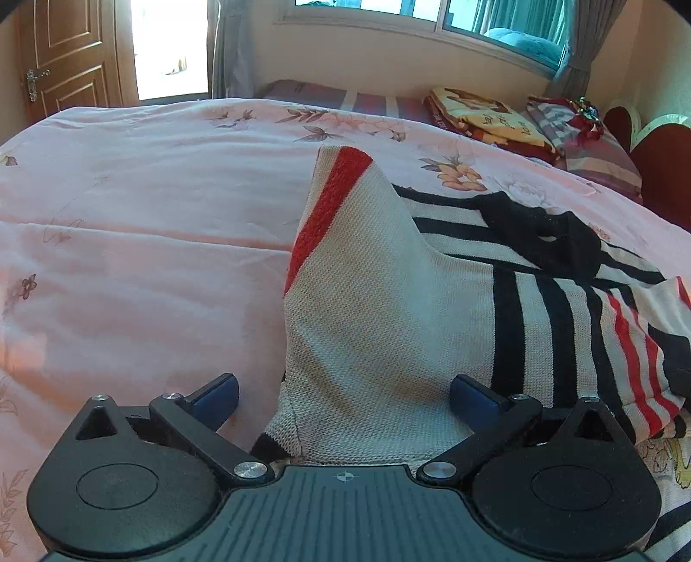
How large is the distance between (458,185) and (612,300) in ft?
0.560

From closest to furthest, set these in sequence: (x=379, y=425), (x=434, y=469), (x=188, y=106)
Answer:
(x=434, y=469)
(x=379, y=425)
(x=188, y=106)

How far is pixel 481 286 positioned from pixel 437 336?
0.050 m

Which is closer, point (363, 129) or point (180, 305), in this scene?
point (180, 305)

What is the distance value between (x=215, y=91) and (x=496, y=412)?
71.56 inches

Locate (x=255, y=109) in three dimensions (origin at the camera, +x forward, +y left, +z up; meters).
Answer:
(0.328, 0.111, 0.232)

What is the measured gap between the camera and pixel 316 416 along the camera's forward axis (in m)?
0.112

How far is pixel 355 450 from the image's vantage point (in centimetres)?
10.8

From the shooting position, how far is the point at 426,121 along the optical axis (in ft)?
3.911

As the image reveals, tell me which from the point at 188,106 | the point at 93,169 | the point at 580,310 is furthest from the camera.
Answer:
the point at 188,106

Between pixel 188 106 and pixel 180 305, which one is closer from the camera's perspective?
pixel 180 305

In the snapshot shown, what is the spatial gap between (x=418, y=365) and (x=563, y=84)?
197.7cm

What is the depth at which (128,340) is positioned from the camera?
0.479 ft

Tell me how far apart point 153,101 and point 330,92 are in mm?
2284

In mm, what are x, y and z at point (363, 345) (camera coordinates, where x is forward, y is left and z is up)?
(131, -7, -18)

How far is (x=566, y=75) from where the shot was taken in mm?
1124

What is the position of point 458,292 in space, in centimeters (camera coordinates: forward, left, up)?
(17.1, -6.1, 0.5)

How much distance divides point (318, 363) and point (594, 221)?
36.7cm

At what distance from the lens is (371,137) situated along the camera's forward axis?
1.010ft

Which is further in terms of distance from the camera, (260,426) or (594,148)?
(594,148)

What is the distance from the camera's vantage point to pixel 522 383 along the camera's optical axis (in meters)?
0.143

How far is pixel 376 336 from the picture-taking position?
134mm

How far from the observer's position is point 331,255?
0.137 meters
